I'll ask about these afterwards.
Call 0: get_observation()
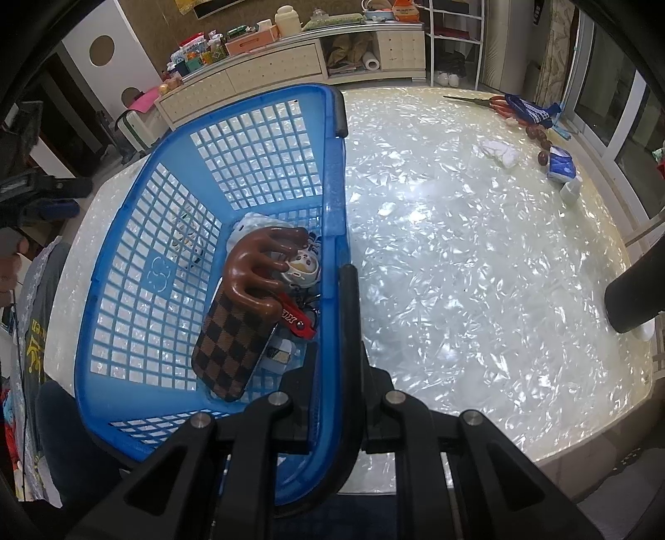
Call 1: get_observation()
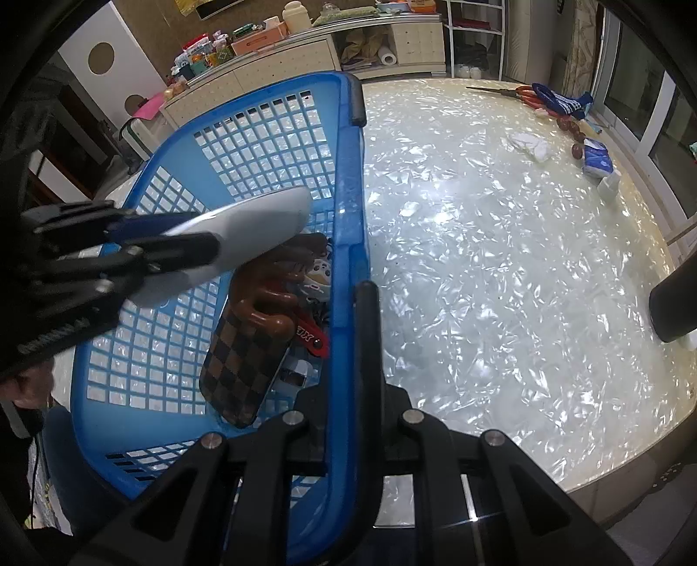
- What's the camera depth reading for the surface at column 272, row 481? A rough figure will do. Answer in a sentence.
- I'd estimate 5cm.
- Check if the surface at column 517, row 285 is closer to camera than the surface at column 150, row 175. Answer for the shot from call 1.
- no
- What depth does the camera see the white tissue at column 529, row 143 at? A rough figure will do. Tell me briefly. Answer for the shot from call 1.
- 25cm.
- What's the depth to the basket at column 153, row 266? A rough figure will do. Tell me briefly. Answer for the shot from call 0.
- 18cm, roughly.
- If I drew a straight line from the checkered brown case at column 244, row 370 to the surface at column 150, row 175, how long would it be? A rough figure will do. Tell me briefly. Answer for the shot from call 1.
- Best guess: 17cm.
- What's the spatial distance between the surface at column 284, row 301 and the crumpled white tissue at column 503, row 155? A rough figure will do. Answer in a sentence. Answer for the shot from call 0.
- It comes to 34cm.
